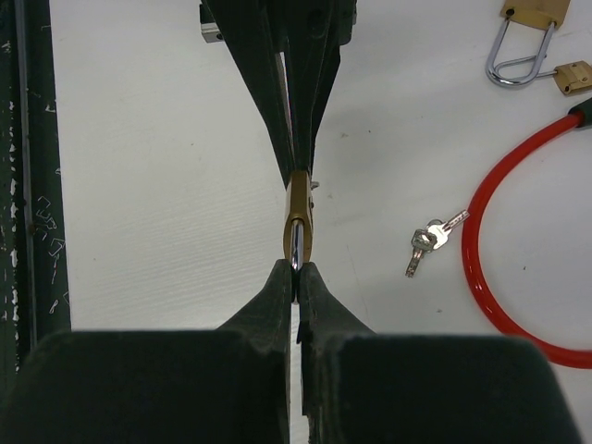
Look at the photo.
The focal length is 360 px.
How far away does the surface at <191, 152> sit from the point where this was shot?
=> 33.7 centimeters
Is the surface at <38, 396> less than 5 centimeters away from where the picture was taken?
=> yep
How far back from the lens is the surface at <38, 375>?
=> 3.2 centimeters
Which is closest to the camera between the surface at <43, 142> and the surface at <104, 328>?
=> the surface at <104, 328>
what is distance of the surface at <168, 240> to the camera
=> 31.4 centimeters
